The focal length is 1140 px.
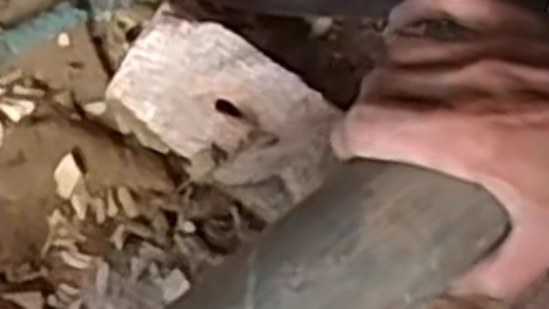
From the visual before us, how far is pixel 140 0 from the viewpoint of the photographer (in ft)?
2.107

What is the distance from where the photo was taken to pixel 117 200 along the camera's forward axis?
0.611 m

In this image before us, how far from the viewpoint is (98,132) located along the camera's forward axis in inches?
24.28

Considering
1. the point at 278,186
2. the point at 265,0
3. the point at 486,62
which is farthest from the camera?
the point at 265,0

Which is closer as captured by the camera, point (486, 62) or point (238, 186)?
point (486, 62)

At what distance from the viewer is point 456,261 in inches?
19.24

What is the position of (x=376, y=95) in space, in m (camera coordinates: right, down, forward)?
(0.043, -0.025, 0.480)

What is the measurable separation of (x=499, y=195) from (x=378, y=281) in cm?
6.2

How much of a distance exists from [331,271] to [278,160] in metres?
0.122

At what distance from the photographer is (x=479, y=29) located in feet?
1.643

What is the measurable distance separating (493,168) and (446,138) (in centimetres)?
2.3

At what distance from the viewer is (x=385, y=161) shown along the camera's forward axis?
481 millimetres

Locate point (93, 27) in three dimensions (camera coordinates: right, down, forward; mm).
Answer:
(-101, -72, 636)

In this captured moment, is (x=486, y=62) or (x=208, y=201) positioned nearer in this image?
(x=486, y=62)

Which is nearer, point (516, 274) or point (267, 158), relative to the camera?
point (516, 274)

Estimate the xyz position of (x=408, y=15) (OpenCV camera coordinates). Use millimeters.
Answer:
(62, -64, 528)

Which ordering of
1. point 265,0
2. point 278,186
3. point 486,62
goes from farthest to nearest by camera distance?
point 265,0, point 278,186, point 486,62

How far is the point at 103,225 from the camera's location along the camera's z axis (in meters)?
0.603

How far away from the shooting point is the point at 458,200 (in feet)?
1.566

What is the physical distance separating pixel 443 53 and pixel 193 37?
156mm

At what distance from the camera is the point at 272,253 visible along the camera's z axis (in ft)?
1.562

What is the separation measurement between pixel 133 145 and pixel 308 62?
113 mm

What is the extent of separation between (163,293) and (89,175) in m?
0.077
